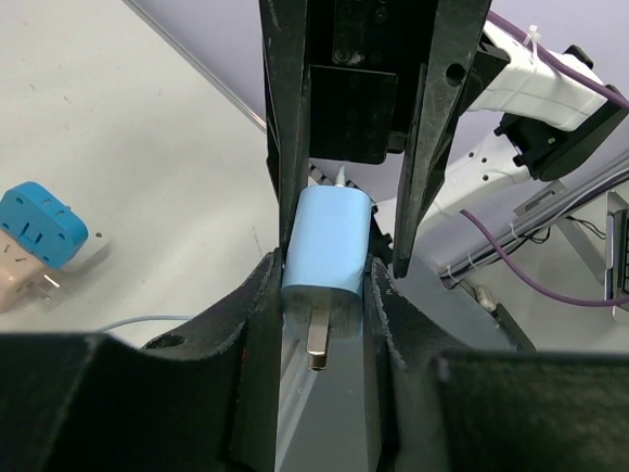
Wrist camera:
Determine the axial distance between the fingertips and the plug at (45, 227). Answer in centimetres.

11.8 cm

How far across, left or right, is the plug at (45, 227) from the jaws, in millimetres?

232 mm to the left

